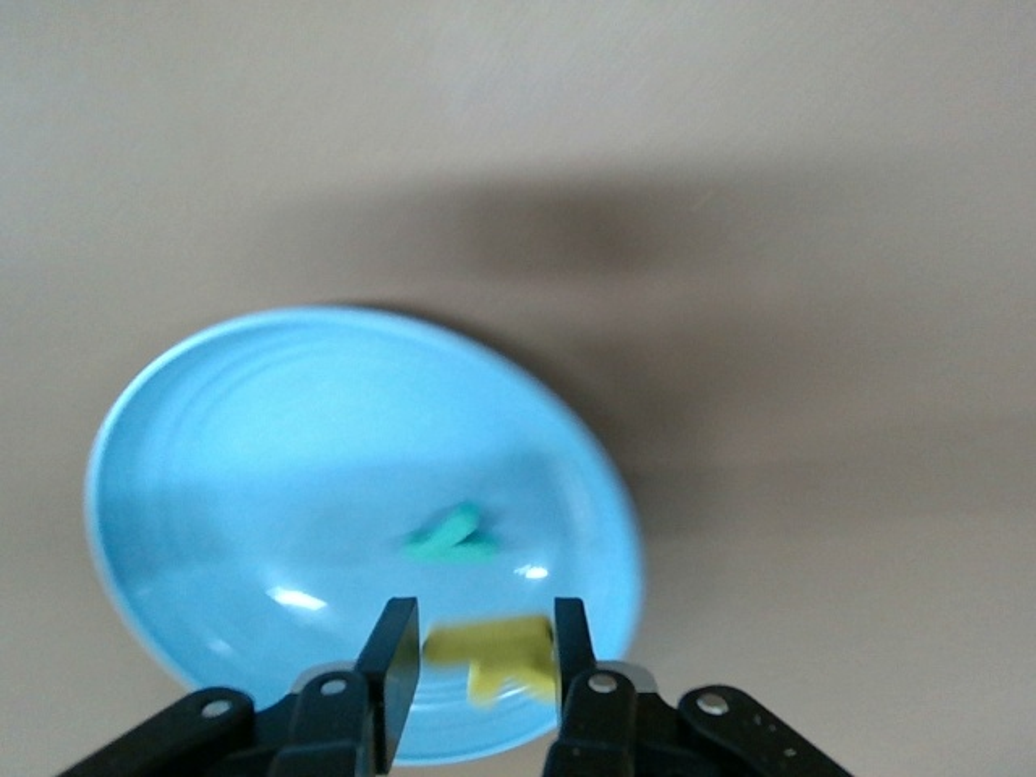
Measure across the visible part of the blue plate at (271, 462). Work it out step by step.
Actual size ≈ 18.2 cm
Edge pixels: (90, 532), (608, 462)
Size in pixels = √((608 − 90)² + (532 − 462)²) = 523 px
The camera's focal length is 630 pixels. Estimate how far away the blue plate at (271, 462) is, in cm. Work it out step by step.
Distance = focal length × actual size / size in pixels = 630 × 18.2 / 523 = 21.9 cm
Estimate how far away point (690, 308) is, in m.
0.197
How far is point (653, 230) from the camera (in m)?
0.189
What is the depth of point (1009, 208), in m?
0.178
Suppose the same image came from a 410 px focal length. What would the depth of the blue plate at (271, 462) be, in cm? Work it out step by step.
Distance = focal length × actual size / size in pixels = 410 × 18.2 / 523 = 14.3 cm
